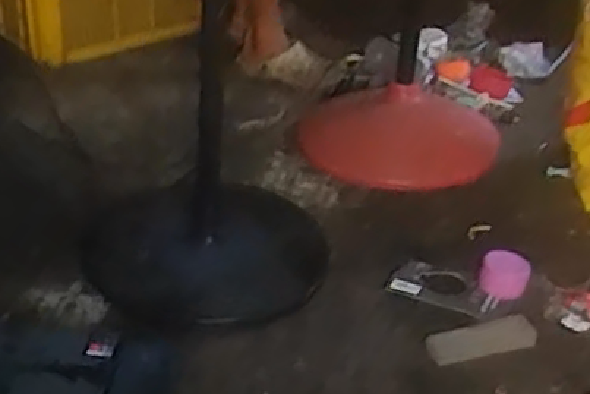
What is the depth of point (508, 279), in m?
1.282
